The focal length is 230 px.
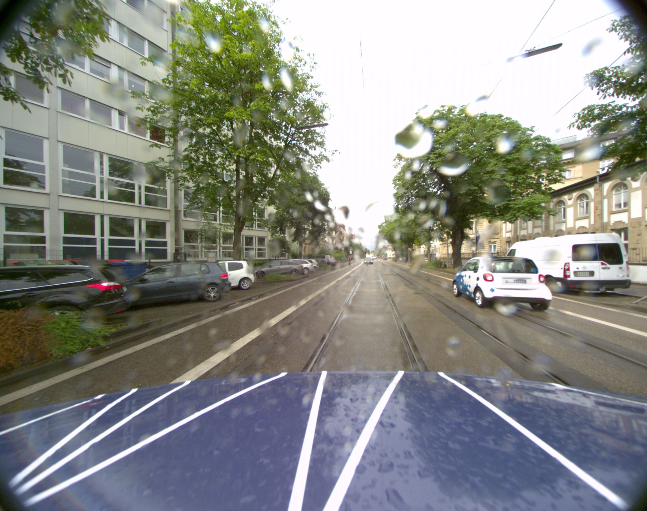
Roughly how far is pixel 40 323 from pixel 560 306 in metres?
10.1

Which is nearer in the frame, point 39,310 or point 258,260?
point 39,310

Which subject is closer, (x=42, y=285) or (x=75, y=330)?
(x=75, y=330)

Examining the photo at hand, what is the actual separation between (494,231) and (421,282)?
37175mm

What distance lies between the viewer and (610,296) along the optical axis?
927cm

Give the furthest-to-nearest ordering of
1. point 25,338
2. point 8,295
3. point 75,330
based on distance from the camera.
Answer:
point 8,295 > point 75,330 > point 25,338

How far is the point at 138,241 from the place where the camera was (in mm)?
15052

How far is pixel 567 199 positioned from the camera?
72.5ft

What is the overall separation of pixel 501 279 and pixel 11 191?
68.2ft

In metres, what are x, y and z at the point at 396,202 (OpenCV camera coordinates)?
(9.25, -7.17, 29.44)

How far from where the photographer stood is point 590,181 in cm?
1951

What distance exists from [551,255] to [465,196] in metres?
17.7

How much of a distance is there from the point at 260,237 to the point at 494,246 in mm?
40863

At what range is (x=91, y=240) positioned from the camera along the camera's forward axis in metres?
13.3

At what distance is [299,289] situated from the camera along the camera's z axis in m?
11.9

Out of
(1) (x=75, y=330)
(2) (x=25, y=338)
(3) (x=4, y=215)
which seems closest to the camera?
(2) (x=25, y=338)

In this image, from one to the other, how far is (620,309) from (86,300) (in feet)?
47.9

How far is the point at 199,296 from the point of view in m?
7.81

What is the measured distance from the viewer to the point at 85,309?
190 inches

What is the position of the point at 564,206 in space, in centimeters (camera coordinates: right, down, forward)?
(2409, -520, 2281)

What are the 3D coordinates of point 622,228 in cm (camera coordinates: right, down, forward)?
(2262, -226, 1727)

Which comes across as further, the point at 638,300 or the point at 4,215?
the point at 4,215

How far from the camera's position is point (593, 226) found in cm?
1953
